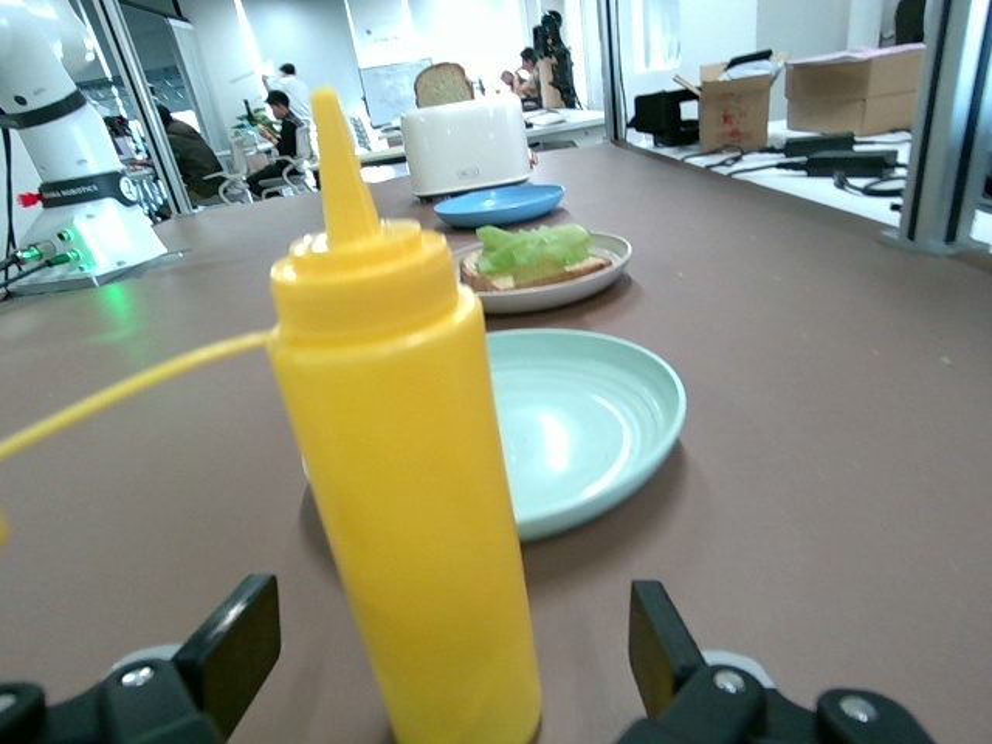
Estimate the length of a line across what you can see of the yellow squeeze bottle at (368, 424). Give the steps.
Actual size ≈ 4.3 cm
Opposite edges: (296, 436), (493, 405)
Size in pixels = sqrt((493 - 296)^2 + (436 - 405)^2) = 199 px
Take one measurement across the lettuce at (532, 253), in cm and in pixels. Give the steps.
Actual size ≈ 9.7 cm
Opposite edges: (483, 254), (588, 252)
Size in pixels = sqrt((588 - 483)^2 + (254 - 252)^2) = 105 px
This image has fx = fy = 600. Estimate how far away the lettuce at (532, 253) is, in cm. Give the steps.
Distance = focal length * actual size / size in pixels = 600 * 9.7 / 105 = 55.4 cm
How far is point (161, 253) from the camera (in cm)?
97.4
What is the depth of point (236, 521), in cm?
30.0
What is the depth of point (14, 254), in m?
0.862
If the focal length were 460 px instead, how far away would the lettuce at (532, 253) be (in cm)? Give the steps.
Distance = focal length * actual size / size in pixels = 460 * 9.7 / 105 = 42.5 cm
